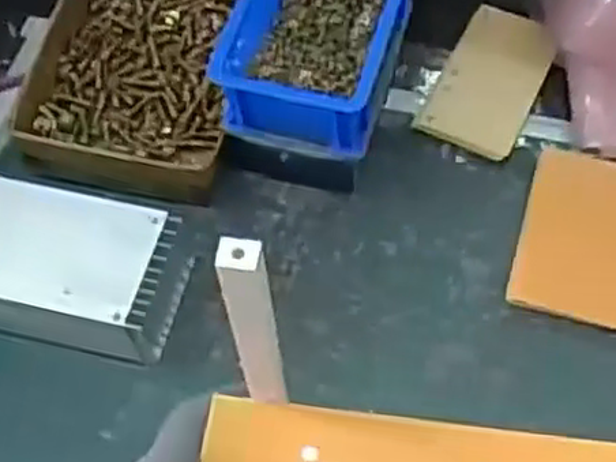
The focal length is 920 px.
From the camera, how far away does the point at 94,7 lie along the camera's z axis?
69.4 centimetres

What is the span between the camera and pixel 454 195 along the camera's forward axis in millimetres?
626

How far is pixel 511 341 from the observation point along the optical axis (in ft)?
1.874

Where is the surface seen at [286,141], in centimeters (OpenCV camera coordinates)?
(-1.3, -5.8, 59.4)

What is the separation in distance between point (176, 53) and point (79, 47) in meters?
0.070

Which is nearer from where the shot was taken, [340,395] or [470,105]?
[340,395]

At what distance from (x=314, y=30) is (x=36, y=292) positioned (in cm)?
25.5

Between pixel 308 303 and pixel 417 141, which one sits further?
pixel 417 141

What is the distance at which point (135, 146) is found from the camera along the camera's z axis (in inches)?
25.02

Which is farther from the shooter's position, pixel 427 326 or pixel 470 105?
pixel 470 105

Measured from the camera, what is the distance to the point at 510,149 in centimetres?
63.8

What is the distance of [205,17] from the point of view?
2.249ft

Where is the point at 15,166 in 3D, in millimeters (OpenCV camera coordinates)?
(-205, -45, 657)

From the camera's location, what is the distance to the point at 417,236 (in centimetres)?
61.1

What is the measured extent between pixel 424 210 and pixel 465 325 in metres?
0.088

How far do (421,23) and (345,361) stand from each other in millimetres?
325

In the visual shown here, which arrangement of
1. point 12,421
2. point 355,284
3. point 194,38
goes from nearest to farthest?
1. point 12,421
2. point 355,284
3. point 194,38

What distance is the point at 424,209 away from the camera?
623 millimetres

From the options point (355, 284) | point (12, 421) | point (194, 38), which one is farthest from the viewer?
point (194, 38)

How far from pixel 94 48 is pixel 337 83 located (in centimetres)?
19.5

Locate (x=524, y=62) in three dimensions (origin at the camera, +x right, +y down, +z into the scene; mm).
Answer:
(157, -122, 667)

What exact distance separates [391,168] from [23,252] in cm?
25.0

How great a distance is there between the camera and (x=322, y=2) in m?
0.640
